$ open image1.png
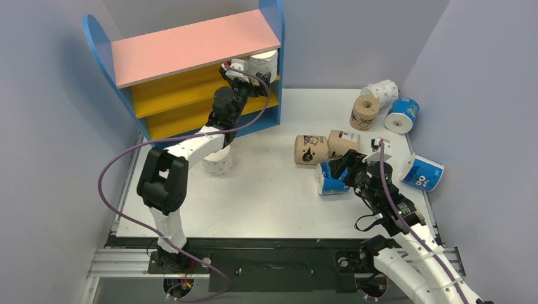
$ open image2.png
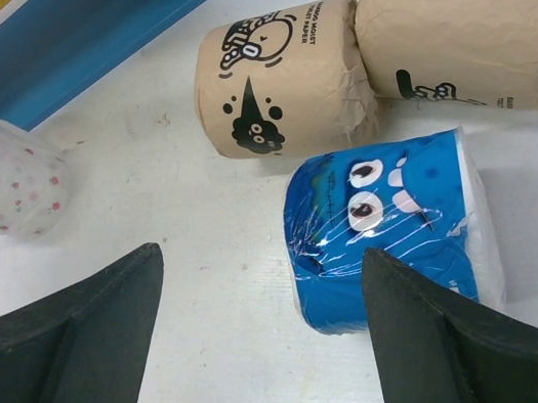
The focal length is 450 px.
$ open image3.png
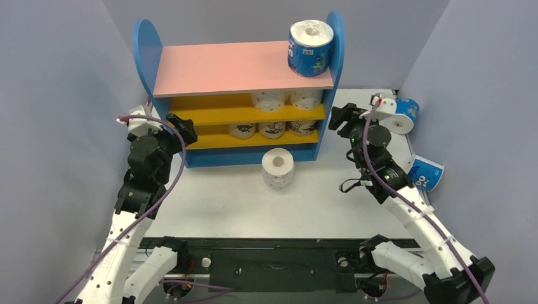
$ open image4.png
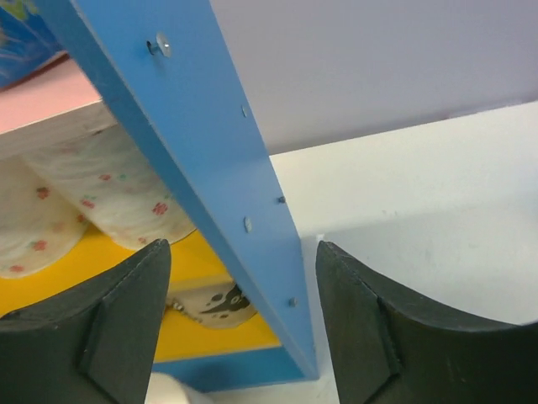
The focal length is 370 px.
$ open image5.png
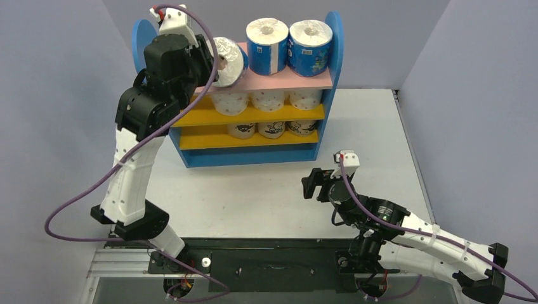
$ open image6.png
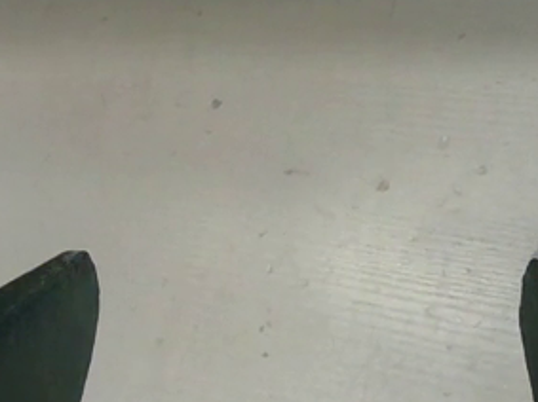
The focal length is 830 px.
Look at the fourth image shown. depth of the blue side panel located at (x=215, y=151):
22.4 centimeters
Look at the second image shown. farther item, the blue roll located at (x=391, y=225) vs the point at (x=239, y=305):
the point at (x=239, y=305)
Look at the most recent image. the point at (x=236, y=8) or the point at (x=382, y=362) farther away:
the point at (x=236, y=8)
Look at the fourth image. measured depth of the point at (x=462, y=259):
47.0 centimeters
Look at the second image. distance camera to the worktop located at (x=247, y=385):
35.5 centimeters
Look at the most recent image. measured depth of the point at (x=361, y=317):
35.0 centimeters
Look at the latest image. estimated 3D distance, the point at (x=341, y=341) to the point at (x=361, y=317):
1.4 centimeters
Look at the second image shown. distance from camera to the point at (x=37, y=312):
8.7 centimeters
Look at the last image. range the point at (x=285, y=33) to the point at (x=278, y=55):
1.2 centimeters
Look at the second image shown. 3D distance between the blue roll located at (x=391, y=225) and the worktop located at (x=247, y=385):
20.4 centimeters
